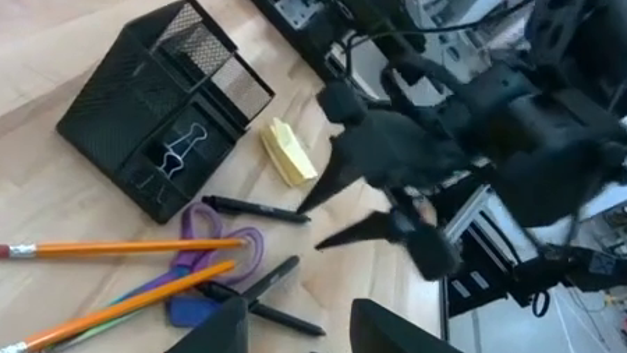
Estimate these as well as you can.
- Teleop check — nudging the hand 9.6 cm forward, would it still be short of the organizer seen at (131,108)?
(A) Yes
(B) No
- (A) Yes
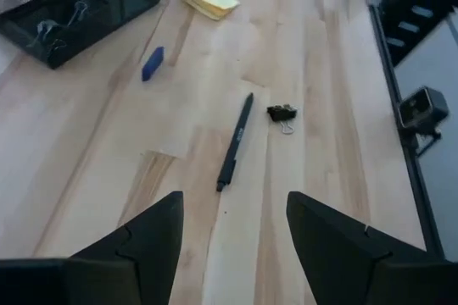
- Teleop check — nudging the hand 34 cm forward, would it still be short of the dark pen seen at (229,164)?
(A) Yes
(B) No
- (B) No
